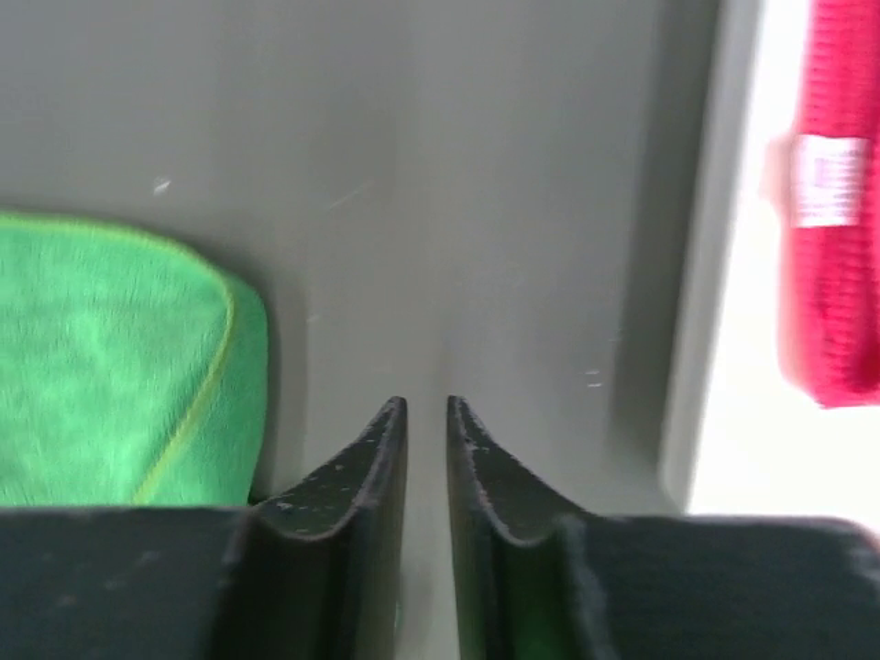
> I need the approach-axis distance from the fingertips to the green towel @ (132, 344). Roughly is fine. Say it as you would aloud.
Six centimetres.
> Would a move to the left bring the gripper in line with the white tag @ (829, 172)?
No.
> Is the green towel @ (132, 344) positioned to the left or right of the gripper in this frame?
Left.
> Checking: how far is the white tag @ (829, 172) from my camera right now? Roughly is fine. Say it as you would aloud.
Fifteen centimetres.
